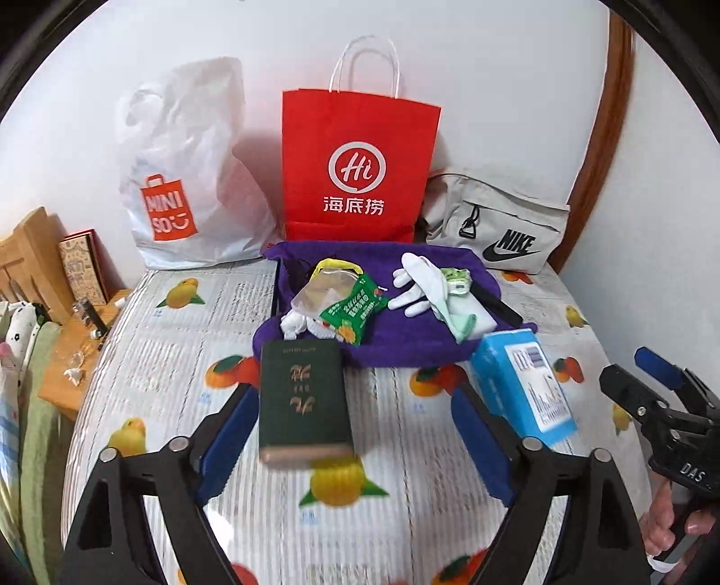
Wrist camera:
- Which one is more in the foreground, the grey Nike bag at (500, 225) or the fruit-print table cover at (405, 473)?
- Pretty sure it's the fruit-print table cover.
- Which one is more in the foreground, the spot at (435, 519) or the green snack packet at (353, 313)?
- Pretty sure it's the spot at (435, 519).
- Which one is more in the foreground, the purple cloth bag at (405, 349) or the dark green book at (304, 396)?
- Pretty sure it's the dark green book.
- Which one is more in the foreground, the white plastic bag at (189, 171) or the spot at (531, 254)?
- Pretty sure it's the white plastic bag at (189, 171).
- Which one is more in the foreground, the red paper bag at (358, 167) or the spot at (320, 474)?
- Pretty sure it's the spot at (320, 474).
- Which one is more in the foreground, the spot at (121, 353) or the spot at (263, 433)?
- Pretty sure it's the spot at (263, 433).
